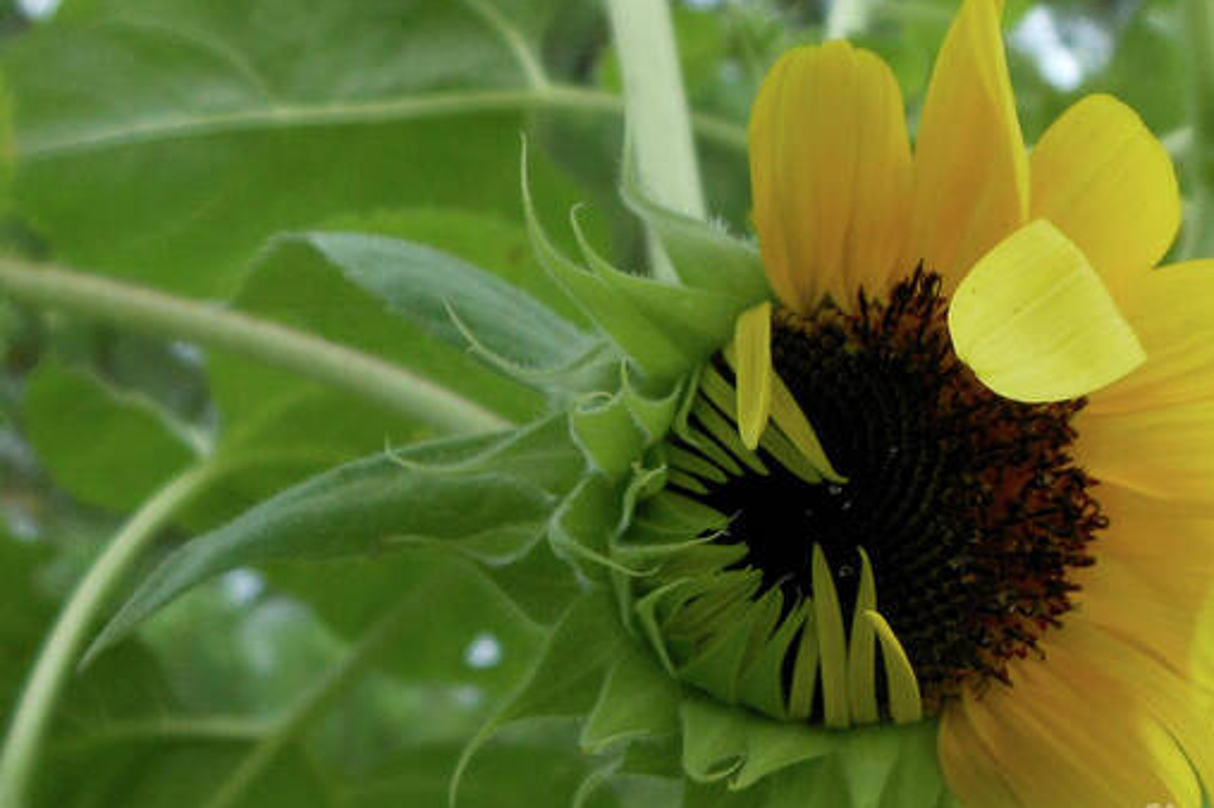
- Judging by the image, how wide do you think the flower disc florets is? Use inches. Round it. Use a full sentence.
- The estimated width of the flower disc florets is 2 inches.
